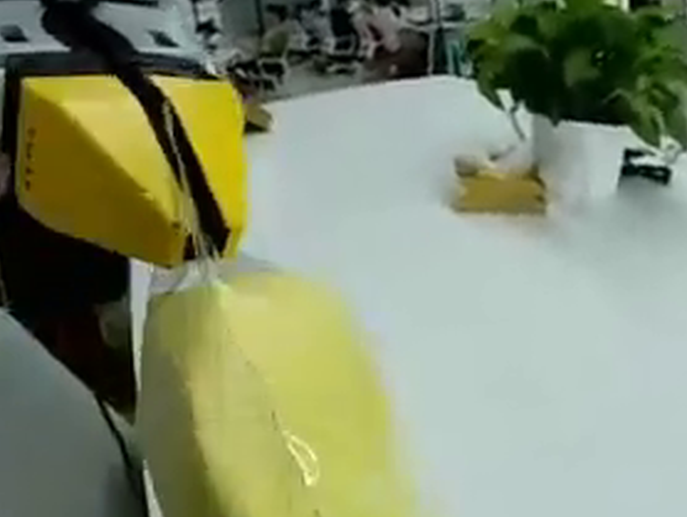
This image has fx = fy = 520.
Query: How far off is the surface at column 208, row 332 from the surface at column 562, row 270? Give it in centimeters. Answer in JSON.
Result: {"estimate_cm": 56.9}
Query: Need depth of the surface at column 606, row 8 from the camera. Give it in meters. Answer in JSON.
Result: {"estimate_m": 0.574}
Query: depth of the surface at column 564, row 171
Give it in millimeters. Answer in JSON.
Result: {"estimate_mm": 704}
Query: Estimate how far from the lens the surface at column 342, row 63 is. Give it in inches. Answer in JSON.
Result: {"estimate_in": 208.8}
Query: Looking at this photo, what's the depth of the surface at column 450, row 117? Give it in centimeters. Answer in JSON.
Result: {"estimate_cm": 128.6}
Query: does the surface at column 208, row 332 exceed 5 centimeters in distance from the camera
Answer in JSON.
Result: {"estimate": true}
